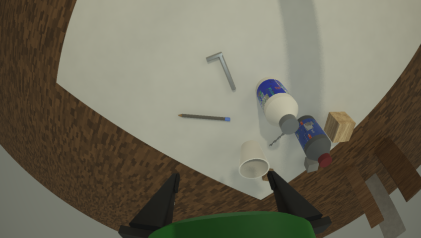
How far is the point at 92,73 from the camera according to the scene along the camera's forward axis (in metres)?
0.361

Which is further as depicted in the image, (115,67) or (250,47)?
(115,67)

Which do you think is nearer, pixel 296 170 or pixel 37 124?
pixel 296 170

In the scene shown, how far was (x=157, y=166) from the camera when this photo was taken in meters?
1.675

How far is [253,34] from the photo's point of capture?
305 mm

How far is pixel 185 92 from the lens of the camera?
1.251 feet

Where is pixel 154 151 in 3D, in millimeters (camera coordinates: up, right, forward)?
(-297, -518, 1555)

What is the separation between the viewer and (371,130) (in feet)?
4.300

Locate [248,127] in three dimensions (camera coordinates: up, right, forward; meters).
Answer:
(-0.021, 0.093, 0.423)

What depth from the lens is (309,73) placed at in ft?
1.106

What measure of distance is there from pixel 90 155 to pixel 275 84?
2114 mm

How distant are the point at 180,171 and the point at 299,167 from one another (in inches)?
54.39

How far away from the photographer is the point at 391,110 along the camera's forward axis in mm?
1158

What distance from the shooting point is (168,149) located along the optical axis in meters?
0.477

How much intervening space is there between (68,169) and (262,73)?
9.382 feet

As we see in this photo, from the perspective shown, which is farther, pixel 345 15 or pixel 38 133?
pixel 38 133

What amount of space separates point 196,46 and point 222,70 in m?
0.073
